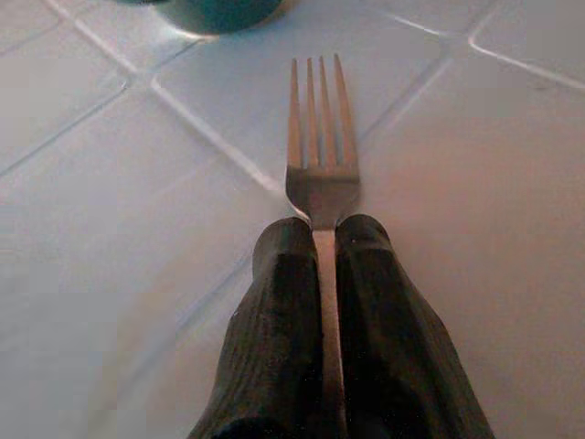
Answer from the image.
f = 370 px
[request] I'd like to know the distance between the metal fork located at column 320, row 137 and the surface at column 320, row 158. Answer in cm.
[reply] Around 1.0 centimeters
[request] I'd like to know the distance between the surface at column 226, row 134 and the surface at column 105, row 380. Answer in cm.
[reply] Around 9.1 centimeters
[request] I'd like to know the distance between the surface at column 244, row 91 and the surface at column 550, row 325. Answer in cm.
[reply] Around 13.5 centimeters
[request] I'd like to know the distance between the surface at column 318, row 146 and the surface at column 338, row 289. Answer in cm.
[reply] Around 6.4 centimeters
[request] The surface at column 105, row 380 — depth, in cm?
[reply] Around 9.6 centimeters
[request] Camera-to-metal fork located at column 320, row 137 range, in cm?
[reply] Around 13.3 centimeters
